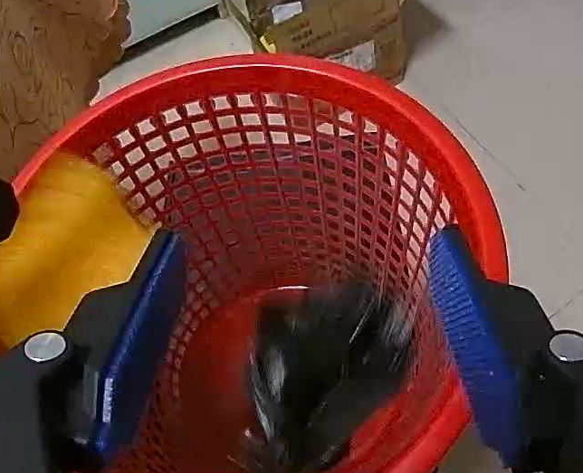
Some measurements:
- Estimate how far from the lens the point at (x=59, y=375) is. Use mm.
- 79mm
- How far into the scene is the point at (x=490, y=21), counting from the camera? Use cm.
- 114.0cm
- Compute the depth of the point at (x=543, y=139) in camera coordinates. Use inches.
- 38.1in
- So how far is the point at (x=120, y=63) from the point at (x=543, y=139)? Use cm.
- 98.7cm
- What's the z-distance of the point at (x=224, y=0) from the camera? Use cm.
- 124.7cm
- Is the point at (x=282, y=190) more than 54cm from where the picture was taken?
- No
